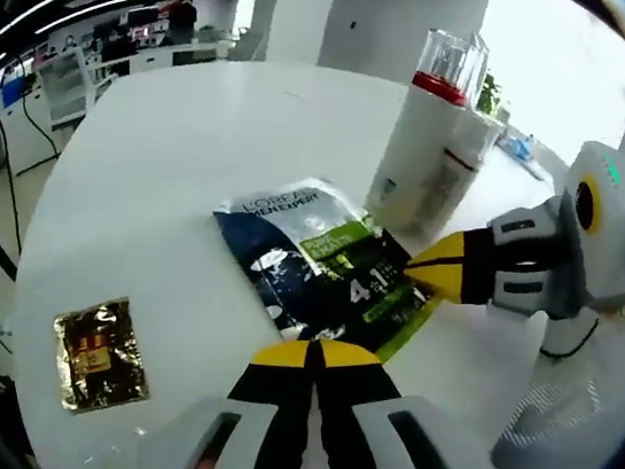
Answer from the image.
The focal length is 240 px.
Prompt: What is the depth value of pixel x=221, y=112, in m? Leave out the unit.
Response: 0.323

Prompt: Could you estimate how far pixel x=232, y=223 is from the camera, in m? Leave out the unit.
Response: 0.167

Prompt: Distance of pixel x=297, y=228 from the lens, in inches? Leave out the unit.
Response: 7.0

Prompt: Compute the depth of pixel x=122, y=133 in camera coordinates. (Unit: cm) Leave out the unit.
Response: 24.0

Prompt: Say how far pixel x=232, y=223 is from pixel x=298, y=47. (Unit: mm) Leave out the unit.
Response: 2976

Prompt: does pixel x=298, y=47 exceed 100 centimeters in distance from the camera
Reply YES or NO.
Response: YES.

